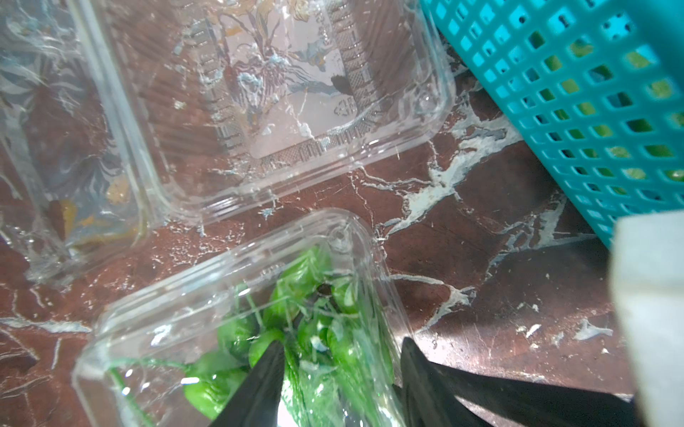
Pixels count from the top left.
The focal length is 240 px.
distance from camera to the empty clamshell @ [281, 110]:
0.154m
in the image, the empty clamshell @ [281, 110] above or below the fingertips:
above
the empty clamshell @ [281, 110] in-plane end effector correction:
0.038m to the left, 0.073m up
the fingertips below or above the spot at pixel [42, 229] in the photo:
below
